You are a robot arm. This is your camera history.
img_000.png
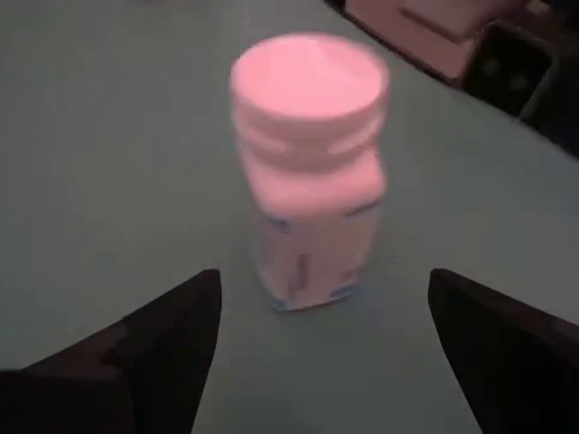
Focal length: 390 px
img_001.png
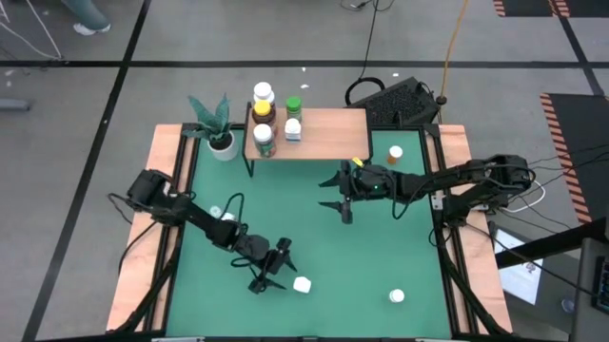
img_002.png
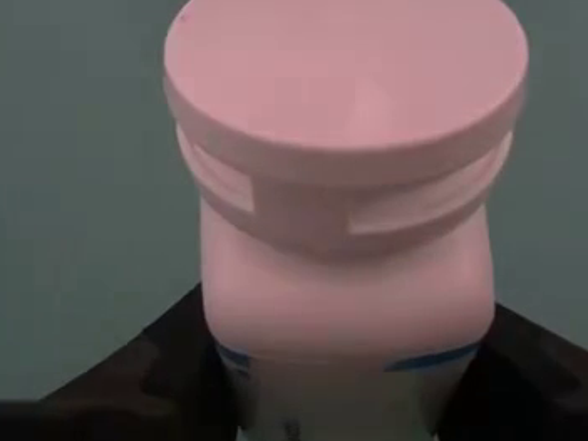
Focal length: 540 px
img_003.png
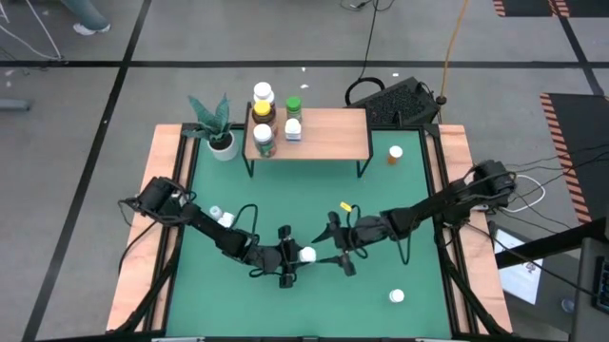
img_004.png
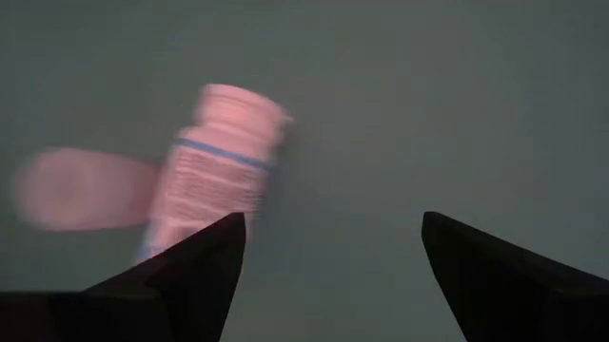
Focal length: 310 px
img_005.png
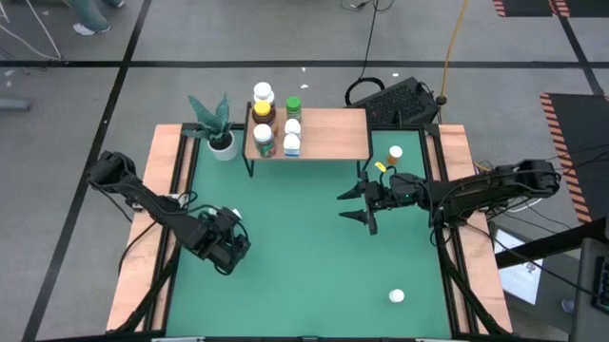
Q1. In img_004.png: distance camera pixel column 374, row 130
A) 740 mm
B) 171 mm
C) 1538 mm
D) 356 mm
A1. B

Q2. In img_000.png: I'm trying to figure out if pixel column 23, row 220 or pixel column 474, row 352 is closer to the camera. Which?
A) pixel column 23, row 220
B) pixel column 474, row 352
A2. B

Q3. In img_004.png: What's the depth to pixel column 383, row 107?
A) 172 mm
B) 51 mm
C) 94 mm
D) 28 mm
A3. A

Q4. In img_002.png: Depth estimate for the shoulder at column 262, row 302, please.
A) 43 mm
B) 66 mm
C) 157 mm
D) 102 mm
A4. B

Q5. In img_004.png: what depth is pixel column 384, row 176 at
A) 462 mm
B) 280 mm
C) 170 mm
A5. C

